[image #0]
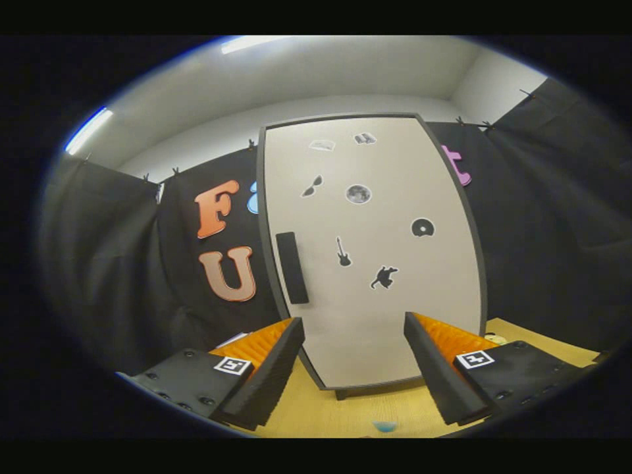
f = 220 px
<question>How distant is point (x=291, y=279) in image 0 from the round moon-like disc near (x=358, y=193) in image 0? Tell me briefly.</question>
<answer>Around 21.9cm.</answer>
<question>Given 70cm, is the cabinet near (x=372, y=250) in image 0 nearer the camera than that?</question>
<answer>yep</answer>
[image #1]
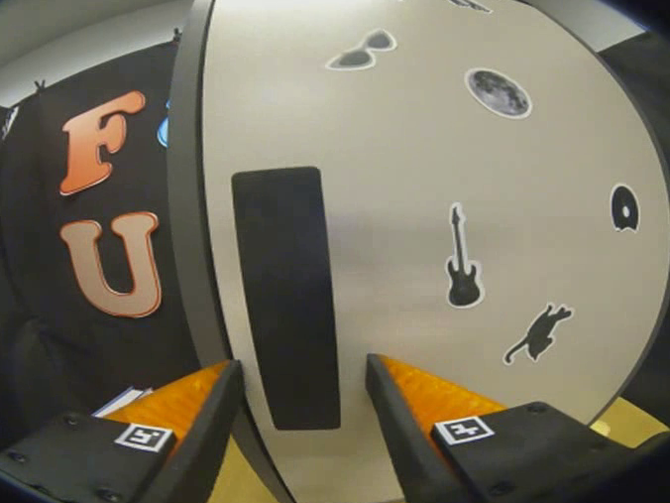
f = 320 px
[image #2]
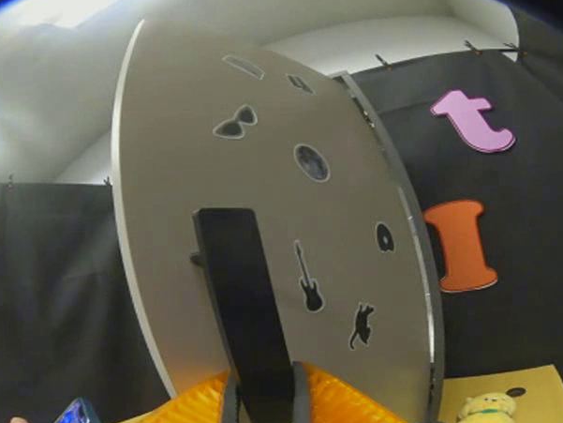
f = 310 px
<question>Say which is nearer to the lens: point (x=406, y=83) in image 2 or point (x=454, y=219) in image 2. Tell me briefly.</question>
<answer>Point (x=454, y=219) in image 2 is in front.</answer>
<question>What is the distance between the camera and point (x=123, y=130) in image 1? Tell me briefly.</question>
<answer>Point (x=123, y=130) in image 1 sits about 66.6cm away.</answer>
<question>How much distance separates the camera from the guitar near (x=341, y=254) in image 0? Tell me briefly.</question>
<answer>37.9cm, roughly.</answer>
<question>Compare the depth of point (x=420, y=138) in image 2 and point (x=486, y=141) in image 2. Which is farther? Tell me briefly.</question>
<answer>I think point (x=420, y=138) in image 2.</answer>
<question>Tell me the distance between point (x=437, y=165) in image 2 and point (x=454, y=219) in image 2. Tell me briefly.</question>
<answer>Somewhere around 16.6cm.</answer>
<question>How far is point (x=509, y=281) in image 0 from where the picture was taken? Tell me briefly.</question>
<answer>It's about 64.7cm away.</answer>
